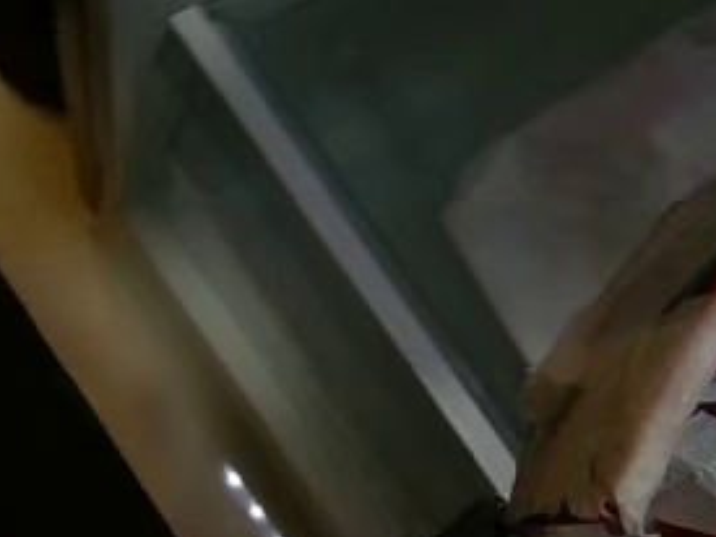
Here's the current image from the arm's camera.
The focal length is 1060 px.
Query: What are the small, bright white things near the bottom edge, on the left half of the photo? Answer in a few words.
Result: Small spots of light
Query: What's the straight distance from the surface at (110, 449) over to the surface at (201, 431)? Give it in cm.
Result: 4.8cm
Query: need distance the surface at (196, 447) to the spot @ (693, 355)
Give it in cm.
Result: 51.8cm
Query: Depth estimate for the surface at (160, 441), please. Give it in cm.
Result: 56.8cm
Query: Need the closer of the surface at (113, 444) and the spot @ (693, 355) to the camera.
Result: The spot @ (693, 355)
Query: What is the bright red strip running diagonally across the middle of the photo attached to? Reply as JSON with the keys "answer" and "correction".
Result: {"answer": null, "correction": "The strip running diagonally across the middle is pale grey, not red."}
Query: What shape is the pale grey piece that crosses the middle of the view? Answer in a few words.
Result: A long, straight, narrow bar
